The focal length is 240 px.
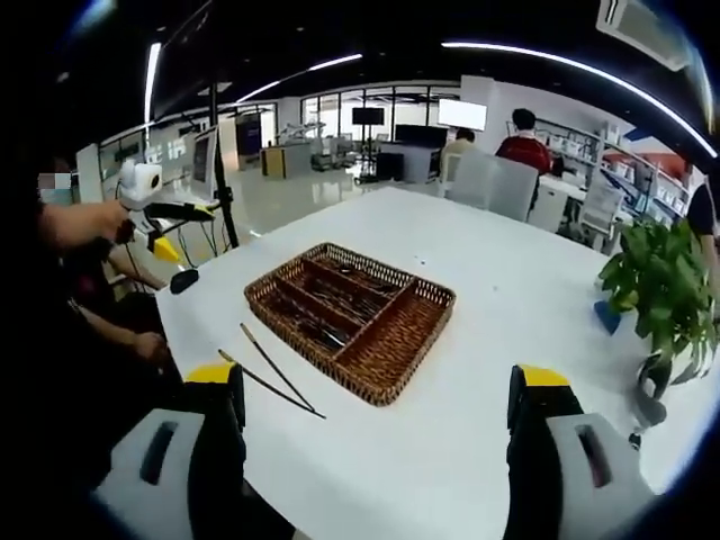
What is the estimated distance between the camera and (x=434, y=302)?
479 millimetres

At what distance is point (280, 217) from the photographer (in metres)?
2.970

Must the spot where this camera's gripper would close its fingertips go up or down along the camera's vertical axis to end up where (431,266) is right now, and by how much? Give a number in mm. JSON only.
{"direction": "up", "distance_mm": 46}

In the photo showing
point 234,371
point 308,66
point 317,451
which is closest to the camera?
point 234,371

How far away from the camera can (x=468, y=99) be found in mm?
3785

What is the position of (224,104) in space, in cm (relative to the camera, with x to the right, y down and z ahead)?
(-415.3, -441.8, 451.8)

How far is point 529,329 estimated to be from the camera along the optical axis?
426 mm

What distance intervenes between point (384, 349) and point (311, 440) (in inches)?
7.68

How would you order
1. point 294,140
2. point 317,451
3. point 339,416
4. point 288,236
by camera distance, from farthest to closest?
point 294,140
point 288,236
point 339,416
point 317,451

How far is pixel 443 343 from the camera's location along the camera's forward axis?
40.4cm

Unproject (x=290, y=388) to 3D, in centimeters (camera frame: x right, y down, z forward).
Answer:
(-12.6, 19.3, 30.9)

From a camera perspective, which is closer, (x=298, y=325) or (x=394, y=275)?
(x=298, y=325)

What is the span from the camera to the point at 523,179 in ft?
3.129

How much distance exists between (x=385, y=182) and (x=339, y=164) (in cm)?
175.5

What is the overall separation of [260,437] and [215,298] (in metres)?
0.365

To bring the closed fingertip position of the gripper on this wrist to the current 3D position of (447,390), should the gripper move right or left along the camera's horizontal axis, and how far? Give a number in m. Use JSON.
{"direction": "right", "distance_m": 0.103}

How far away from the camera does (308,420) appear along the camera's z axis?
0.267 metres

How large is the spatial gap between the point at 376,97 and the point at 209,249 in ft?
17.376

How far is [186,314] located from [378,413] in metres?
0.470

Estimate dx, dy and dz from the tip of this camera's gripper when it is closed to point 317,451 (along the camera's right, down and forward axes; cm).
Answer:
(-8.2, 18.7, 9.8)

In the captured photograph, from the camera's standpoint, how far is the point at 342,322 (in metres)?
0.400

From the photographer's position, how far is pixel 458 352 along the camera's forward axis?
384 millimetres

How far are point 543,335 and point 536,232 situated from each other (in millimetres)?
623

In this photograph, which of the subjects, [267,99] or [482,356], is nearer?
[482,356]

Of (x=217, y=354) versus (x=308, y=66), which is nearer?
(x=217, y=354)

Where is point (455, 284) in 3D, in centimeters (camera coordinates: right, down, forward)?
(20.0, 5.3, 55.6)

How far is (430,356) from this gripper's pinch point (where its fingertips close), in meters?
0.286
